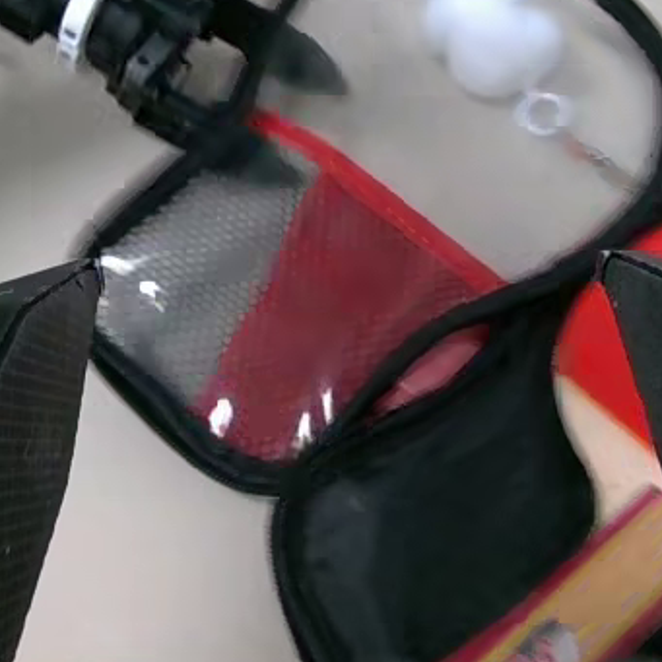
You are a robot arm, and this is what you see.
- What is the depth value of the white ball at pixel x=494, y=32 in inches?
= 14
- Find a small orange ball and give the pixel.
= Not in frame.
